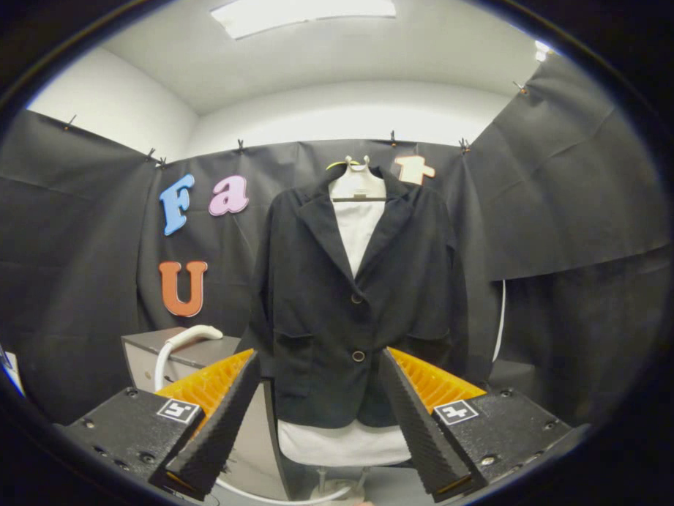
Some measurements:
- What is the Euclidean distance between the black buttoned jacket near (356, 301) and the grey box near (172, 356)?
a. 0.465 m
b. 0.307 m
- a
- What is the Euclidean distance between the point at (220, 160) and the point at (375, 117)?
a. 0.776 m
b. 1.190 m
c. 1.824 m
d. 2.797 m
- b
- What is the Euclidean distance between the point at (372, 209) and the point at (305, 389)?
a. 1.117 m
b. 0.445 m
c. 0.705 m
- b
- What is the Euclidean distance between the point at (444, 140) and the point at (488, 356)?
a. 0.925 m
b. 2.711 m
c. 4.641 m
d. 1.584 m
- d
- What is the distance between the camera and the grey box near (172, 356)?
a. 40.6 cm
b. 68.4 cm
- a
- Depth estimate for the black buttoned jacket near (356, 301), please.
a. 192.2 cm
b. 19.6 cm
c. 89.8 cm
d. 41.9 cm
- d
